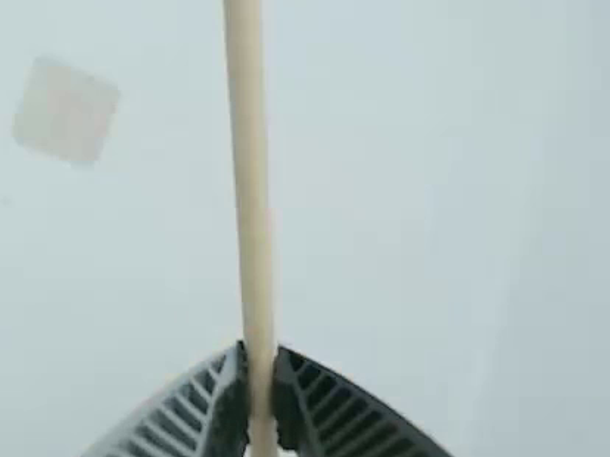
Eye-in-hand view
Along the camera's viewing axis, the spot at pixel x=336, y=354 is 60.4 centimetres out.
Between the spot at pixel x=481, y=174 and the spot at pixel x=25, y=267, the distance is 44.8 centimetres.
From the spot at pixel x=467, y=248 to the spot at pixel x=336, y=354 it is 19.1 centimetres.
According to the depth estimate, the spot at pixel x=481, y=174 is 68.4 centimetres from the camera.
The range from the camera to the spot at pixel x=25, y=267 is 43.1 centimetres.
